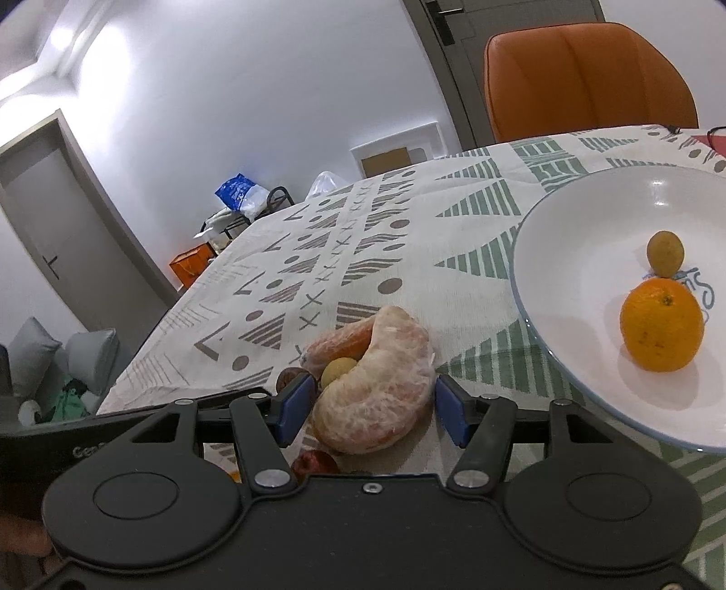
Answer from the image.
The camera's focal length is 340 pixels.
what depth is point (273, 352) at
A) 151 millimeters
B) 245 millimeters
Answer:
B
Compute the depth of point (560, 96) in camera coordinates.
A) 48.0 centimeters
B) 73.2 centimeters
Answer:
A
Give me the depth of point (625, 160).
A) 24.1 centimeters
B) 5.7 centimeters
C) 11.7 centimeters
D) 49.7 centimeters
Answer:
A
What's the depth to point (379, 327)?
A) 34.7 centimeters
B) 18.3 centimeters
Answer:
B
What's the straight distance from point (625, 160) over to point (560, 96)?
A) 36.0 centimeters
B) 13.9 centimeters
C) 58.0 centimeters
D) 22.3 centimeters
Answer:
A
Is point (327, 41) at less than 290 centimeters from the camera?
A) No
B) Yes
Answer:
B
